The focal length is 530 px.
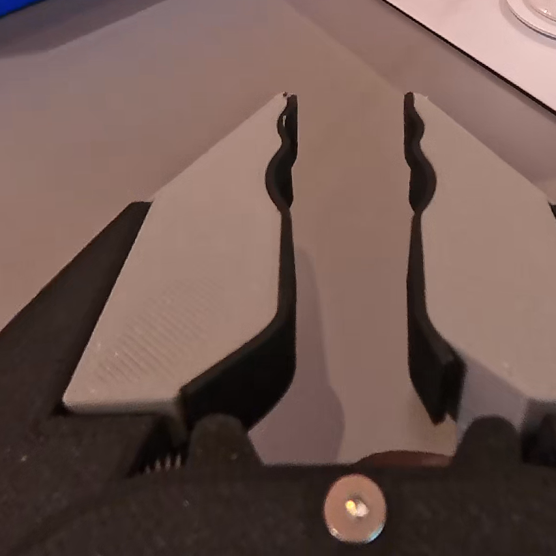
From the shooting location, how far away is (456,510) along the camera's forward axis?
55 mm

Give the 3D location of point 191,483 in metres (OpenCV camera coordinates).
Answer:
(-0.007, 0.018, 0.060)

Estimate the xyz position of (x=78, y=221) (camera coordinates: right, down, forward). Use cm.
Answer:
(-8.4, -2.9, 24.5)

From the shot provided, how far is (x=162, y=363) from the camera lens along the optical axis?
2.92 inches

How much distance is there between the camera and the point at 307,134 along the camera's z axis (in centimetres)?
25.3

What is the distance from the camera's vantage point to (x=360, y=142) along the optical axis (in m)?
0.247

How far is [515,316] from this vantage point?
0.239 ft

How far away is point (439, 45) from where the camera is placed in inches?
10.65

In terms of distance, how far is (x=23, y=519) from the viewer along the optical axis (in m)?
0.064

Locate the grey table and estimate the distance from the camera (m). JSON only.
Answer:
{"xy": [133, 132], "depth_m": 0.264}

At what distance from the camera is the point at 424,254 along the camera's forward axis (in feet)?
0.271
